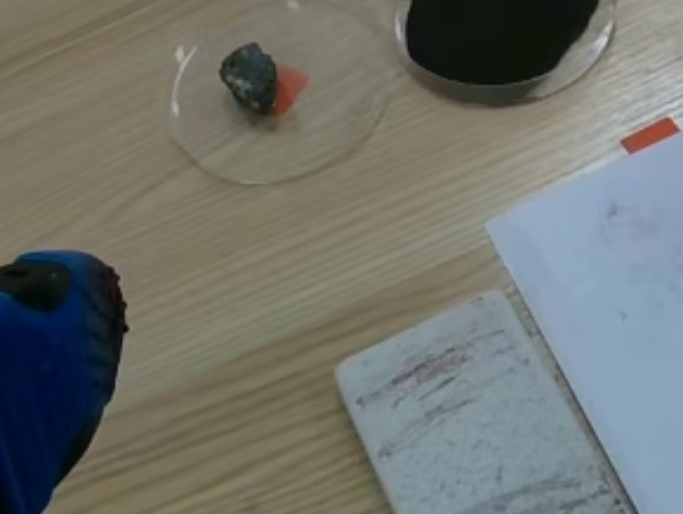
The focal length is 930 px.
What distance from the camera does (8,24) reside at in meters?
0.429

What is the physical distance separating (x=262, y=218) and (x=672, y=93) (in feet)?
0.510

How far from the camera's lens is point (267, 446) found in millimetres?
305

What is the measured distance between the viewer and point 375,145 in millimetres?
350

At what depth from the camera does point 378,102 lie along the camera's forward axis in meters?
0.358

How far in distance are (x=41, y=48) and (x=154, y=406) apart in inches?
7.21

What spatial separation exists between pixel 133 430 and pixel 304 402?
61mm

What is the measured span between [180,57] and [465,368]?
190 millimetres

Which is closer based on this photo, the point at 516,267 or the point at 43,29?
the point at 516,267

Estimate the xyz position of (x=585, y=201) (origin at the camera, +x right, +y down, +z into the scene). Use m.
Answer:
(0.084, -0.019, 0.318)

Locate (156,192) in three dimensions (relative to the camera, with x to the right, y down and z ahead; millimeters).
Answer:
(-71, -25, 365)

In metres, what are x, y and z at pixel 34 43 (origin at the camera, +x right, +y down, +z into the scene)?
(-0.134, -0.093, 0.419)

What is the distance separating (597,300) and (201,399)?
0.137 m

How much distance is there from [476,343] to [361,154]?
0.312ft

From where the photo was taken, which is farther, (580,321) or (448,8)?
(448,8)

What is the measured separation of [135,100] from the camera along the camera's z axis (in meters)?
0.390

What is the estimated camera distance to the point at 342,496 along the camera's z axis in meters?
0.291

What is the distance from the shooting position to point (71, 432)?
10.4 centimetres

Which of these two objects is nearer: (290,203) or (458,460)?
(458,460)

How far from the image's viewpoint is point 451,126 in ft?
1.134

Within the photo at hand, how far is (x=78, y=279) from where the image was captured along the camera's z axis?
10.4 centimetres

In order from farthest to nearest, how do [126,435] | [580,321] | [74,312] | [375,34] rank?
[375,34]
[126,435]
[580,321]
[74,312]

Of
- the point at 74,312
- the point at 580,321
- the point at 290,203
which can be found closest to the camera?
the point at 74,312
